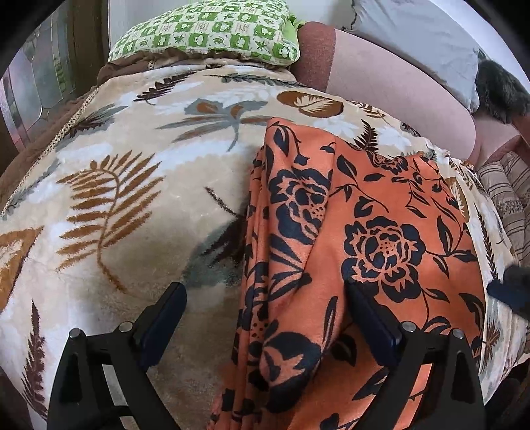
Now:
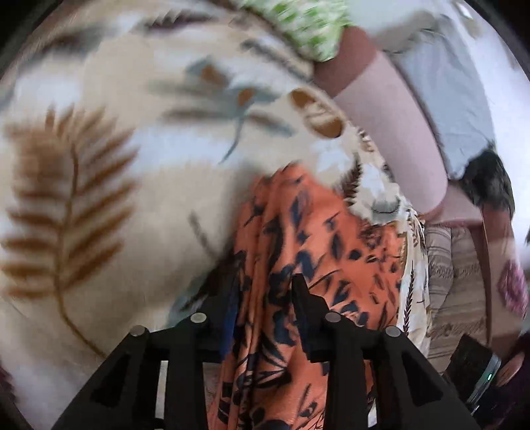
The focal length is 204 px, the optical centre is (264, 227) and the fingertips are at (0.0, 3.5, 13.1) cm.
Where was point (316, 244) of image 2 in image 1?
[319, 163]
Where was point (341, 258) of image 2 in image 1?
[355, 177]
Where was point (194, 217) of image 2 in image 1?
[209, 189]
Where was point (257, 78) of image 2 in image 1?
[244, 95]
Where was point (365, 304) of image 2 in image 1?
[404, 217]
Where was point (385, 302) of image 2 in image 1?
[437, 216]
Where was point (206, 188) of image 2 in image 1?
[217, 169]
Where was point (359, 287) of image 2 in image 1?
[390, 203]
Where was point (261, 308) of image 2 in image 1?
[264, 217]
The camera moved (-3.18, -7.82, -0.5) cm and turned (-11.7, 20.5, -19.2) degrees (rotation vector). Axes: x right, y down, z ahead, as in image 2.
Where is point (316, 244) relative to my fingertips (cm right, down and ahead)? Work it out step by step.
Match in image 1: (319, 163)
Lens distortion: small
Corrected for the turn = (319, 163) rotated by (11.7, -20.5, 19.2) degrees = (273, 129)
Disparity in y = 129 - 244 = -115 px
Pixels from centre = 129 - 227 = -98 px
Depth = (focal length * move down - pixels from centre * move ahead) / disparity = (204 * (-7.82) - (-98) * (-0.5)) / (-115) = (-1595.28 - 49) / (-115) = -1644.28 / (-115) = 14.3 cm
Right of the camera: about 3.8 cm
Down from the camera: about 1.2 cm
From the fingertips = (right, down, depth) - fingertips = (3.8, 1.2, 14.3) - (0.0, 3.5, 13.1) = (3.8, -2.3, 1.2) cm
If I closed now, would that point be between the fingertips? no
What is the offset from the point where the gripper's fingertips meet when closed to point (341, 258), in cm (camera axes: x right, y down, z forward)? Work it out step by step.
Match in image 1: (355, 177)
Lens distortion: small
Corrected for the turn = (355, 177) rotated by (11.7, -20.5, 19.2) degrees = (298, 158)
Disparity in y = 158 - 258 = -100 px
Pixels from centre = 158 - 227 = -69 px
Depth = (focal length * move down - pixels from centre * move ahead) / disparity = (204 * (-7.82) - (-69) * (-0.5)) / (-100) = (-1595.28 - 34.5) / (-100) = -1629.78 / (-100) = 16.3 cm
Right of the camera: about 6.5 cm
Down from the camera: about 2.7 cm
From the fingertips = (right, down, depth) - fingertips = (6.5, 2.7, 16.3) - (0.0, 3.5, 13.1) = (6.5, -0.8, 3.2) cm
If I closed now, would that point be between the fingertips? no
